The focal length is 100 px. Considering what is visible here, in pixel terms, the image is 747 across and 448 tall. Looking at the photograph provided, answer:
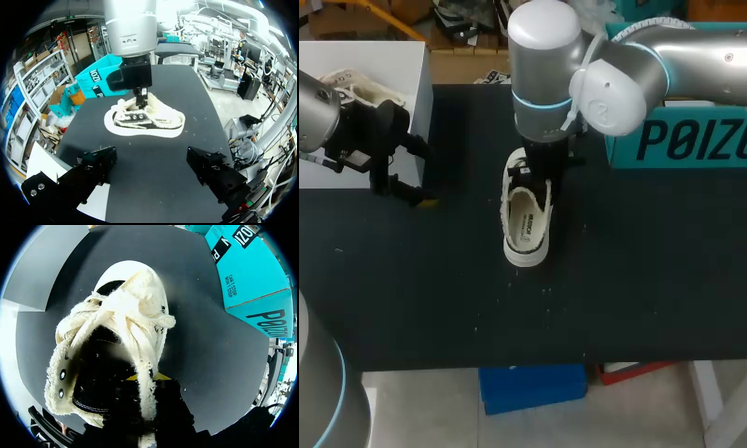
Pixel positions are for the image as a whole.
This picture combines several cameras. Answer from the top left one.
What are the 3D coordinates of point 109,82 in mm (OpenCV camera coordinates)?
(-107, -82, 217)

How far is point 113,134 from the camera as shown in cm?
31.2

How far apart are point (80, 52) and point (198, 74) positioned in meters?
3.949

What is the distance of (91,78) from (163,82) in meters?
0.378

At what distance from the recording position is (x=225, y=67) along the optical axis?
152.5 cm

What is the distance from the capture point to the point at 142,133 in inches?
11.33

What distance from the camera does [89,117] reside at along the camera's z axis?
38.4cm

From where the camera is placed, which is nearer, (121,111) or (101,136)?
(121,111)

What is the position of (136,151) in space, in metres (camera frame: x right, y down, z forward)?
(-0.046, 0.105, 0.267)

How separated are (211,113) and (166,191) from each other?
12.30 inches

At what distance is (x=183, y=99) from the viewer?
0.399 m

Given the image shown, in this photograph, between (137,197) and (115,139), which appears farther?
(115,139)

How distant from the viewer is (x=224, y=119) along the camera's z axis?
116.8 cm

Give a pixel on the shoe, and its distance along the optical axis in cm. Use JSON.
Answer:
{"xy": [149, 122], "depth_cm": 24.9}

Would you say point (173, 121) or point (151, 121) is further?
point (173, 121)

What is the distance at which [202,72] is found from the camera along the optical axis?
80.77 inches

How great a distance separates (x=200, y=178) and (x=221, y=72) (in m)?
2.558

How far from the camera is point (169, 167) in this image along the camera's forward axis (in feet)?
0.750
